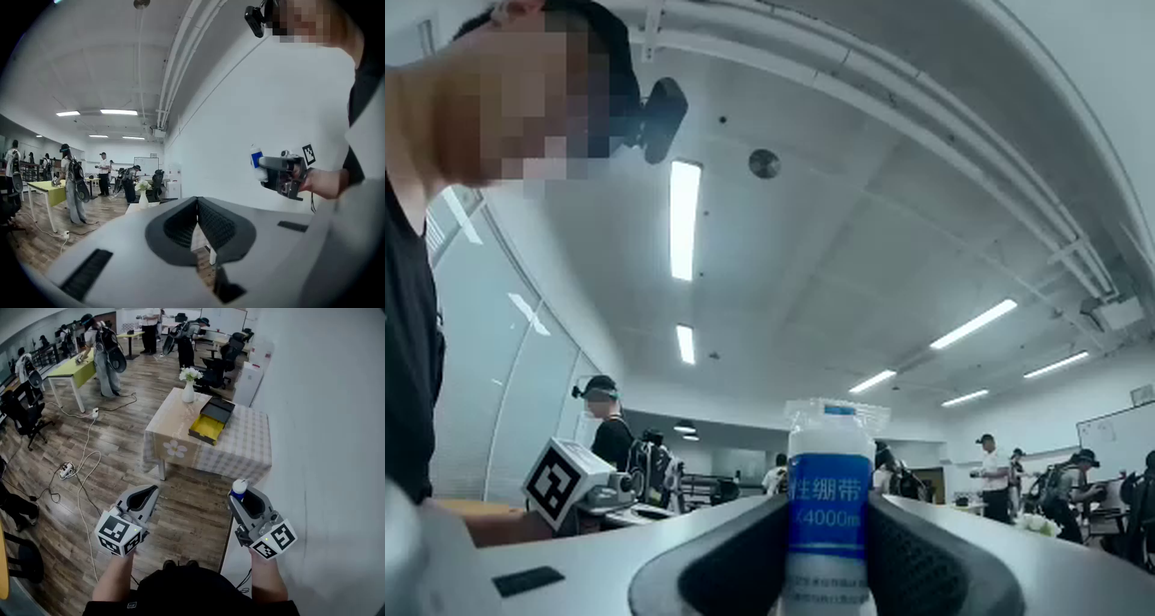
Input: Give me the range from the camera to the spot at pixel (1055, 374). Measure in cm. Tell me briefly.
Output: Its depth is about 357 centimeters.
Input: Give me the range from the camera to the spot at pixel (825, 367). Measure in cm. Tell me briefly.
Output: Its depth is about 595 centimeters.
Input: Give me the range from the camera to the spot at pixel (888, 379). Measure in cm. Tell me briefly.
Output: Its depth is about 563 centimeters.
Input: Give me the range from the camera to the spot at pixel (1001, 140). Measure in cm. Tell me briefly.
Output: Its depth is about 104 centimeters.
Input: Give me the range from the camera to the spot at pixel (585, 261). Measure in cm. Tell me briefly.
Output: Its depth is about 378 centimeters.
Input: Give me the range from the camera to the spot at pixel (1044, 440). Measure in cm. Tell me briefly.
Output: Its depth is about 330 centimeters.
